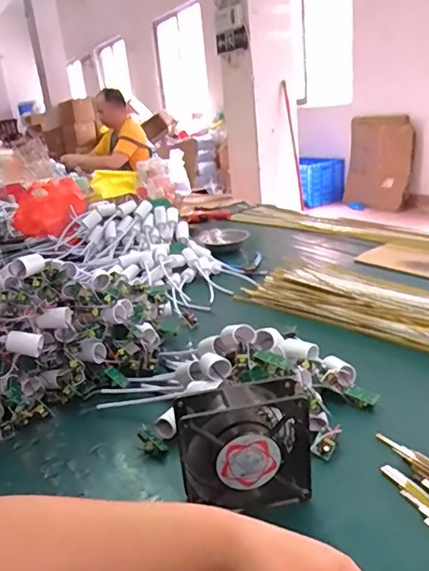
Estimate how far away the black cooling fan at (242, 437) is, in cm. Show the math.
Endpoints: (177, 440), (311, 440)
Physical size ≈ 12.8 cm
Size in pixels = 311 - 177 = 134 px
Focal length ≈ 500 px
Distance = focal length · physical size / size in pixels = 500 · 12.8 / 134 = 47.8 cm
